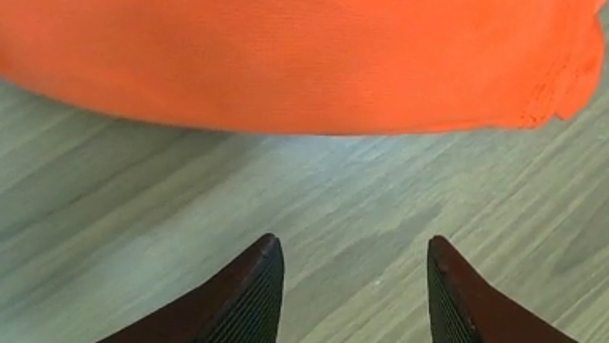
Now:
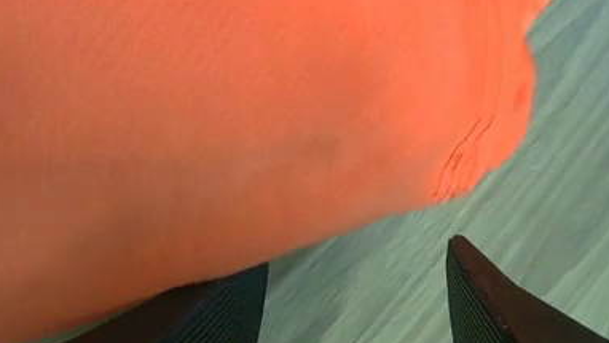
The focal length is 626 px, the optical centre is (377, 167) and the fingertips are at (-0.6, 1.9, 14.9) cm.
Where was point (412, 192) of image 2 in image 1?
[505, 109]
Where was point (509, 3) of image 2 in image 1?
out of view
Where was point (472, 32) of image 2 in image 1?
out of view
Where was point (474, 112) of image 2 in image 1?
[554, 50]
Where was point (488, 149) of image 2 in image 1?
[563, 88]
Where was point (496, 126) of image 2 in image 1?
[570, 70]
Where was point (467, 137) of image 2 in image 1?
[549, 72]
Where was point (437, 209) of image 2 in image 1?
[521, 140]
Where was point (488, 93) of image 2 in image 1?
[566, 42]
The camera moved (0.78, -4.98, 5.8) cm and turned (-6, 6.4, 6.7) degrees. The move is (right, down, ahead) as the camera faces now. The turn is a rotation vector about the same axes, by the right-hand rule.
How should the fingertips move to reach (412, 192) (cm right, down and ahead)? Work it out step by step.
Same point in image 1: (505, 109)
Lens distortion: small
With the camera's turn undone = (505, 109) rotated by (6, -6.4, -6.7) degrees = (424, 33)
Parallax in y = 33 − 192 = -159 px
Pixels from centre = 33 − 167 = -134 px
Depth = (focal length × move down − pixels from centre × move ahead) / parallax = (626 × (-4.98) − (-134) × 5.8) / (-159) = (-3117.48 − (-777.2)) / (-159) = -2340.28 / (-159) = 14.7 cm
Right of the camera = (x − centre x) × depth / focal length = (412 − 377) × 14.7 / 626 = 0.8 cm
Down from the camera = (y − centre y) × depth / focal length = (192 − 167) × 14.7 / 626 = 0.6 cm
From the fingertips = (right, down, depth) − fingertips = (0.8, 0.6, 14.7) − (-0.6, 1.9, 14.9) = (1.4, -1.3, -0.2) cm
Between the fingers? maybe
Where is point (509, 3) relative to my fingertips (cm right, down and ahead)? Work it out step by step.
Same point in image 1: out of view, so can't triangulate
Estimated depth ≈ 13.9 cm
Right of the camera = (x − centre x) × depth / focal length = (509 − 377) × 13.9 / 626 = 2.9 cm
Down from the camera = (y − centre y) × depth / focal length = (3 − 167) × 13.9 / 626 = -3.6 cm
From the fingertips = (right, down, depth) − fingertips = (2.9, -3.6, 13.9) − (-0.6, 1.9, 14.9) = (3.5, -5.5, -1.0) cm
Between the fingers? no
